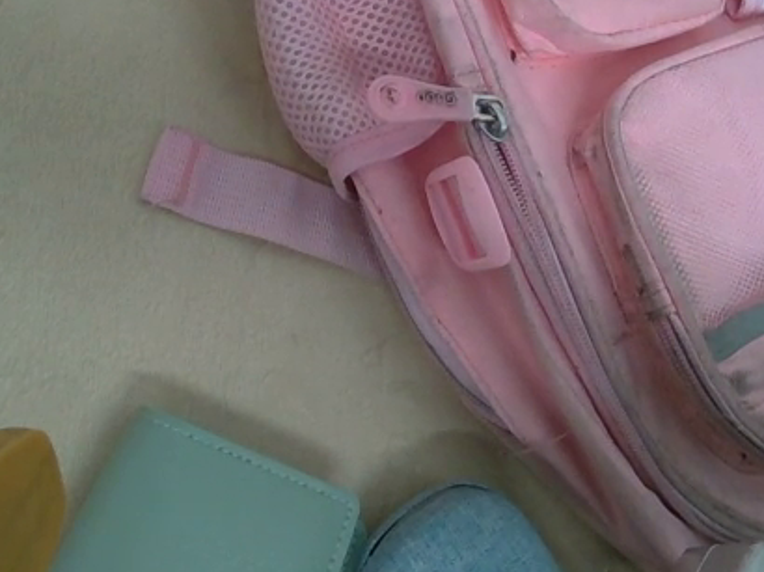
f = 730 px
Q: Is the strip of image to the left of the bag seen at [643, 125] wider than the strip to its right?
A: Yes
Q: Which vertical rule-of-thirds line is the bag seen at [643, 125] farther from: right or left?
A: Left
